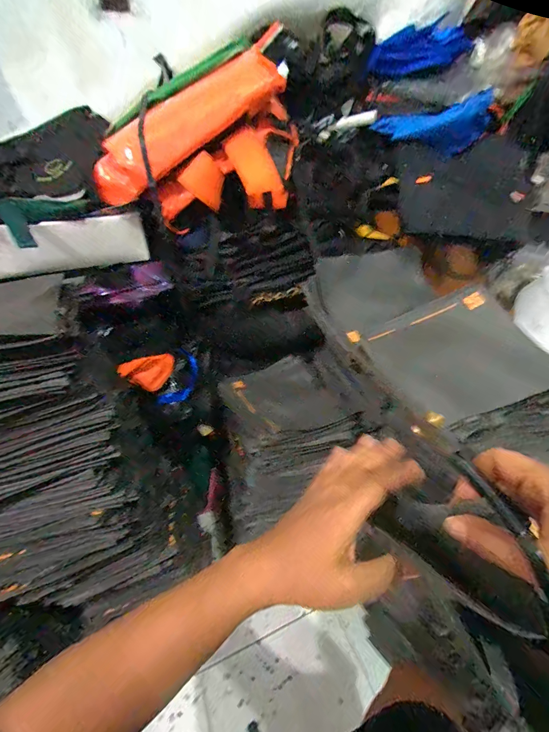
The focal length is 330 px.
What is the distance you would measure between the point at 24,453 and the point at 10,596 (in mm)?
346

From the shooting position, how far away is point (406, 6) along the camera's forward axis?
3.266ft

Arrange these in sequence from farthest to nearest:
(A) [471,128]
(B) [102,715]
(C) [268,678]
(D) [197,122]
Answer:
1. (A) [471,128]
2. (C) [268,678]
3. (D) [197,122]
4. (B) [102,715]

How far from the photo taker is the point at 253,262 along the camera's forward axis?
35.05 inches

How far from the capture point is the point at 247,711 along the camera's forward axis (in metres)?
0.832

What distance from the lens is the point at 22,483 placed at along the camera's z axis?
1.916ft

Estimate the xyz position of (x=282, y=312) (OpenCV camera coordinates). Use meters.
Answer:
(0.023, -0.160, 0.976)

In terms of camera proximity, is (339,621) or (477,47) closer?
(339,621)

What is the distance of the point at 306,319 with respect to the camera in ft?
3.282

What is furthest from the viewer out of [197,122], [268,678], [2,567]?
[268,678]

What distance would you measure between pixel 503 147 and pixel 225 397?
1226 mm

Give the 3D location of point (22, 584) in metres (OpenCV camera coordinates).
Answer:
(-0.511, 0.444, 0.662)

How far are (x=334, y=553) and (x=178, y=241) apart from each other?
0.834 meters

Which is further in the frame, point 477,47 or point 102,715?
point 477,47

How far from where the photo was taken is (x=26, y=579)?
26.14 inches

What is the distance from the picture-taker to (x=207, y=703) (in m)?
0.844

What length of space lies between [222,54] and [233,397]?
2.763 ft

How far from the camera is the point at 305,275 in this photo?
956mm

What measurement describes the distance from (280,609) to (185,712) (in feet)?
1.076

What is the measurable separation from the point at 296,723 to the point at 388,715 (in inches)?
21.01

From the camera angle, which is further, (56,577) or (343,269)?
(343,269)

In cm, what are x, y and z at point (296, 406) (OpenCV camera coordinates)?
(7.3, 13.1, 106.4)

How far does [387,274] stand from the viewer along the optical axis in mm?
1028
